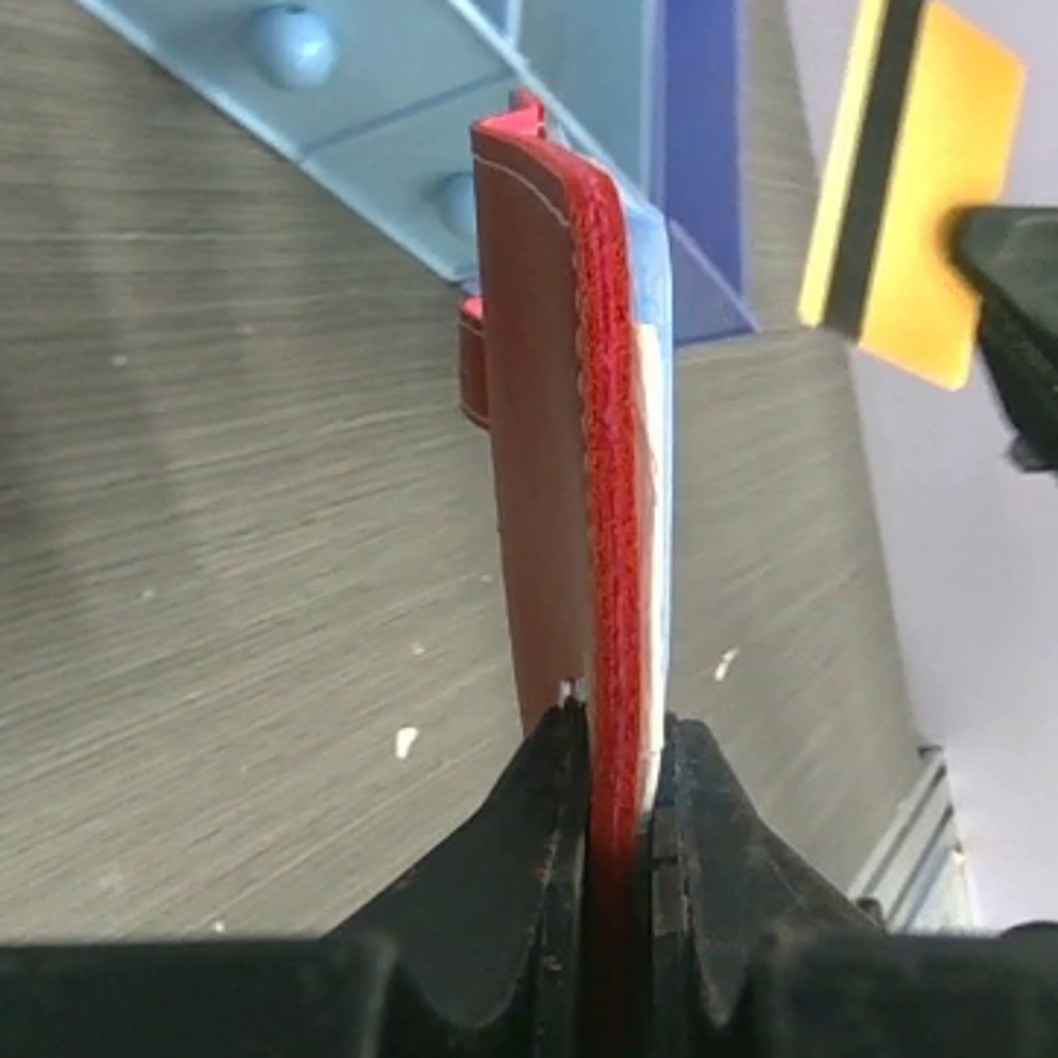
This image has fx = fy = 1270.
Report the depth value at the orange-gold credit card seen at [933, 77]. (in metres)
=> 0.293 metres.
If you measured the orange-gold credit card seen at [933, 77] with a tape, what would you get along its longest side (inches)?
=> That's around 3.3 inches.
